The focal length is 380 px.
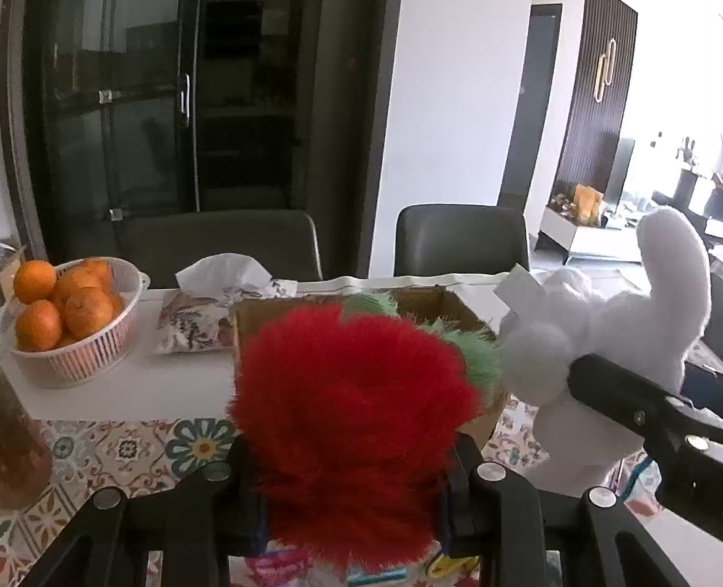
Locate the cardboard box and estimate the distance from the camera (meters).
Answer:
[438,306], 0.421 meters

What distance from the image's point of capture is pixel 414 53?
4.026 ft

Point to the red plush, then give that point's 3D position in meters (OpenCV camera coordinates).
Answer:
(352, 429), at (-0.002, 0.029, 0.078)

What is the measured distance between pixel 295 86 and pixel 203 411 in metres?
1.453

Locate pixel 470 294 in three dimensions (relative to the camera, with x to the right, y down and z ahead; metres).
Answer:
(0.210, 0.001, 0.715)

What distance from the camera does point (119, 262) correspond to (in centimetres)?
54.2

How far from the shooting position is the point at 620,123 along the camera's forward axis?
241.6 cm

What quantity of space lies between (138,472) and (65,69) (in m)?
1.556

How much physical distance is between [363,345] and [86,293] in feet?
1.510

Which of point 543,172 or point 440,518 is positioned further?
point 543,172

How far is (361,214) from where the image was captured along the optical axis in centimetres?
157.2

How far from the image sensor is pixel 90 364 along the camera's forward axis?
40.4 centimetres

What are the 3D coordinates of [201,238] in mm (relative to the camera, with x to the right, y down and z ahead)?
(-282, -100, 628)

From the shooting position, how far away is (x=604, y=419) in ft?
0.386

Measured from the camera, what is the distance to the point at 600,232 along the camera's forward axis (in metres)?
2.455

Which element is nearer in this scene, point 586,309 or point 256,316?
point 586,309

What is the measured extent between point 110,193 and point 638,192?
399.6 centimetres

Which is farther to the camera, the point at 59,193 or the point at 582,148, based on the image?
the point at 582,148

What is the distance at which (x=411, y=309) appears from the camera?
0.410 meters
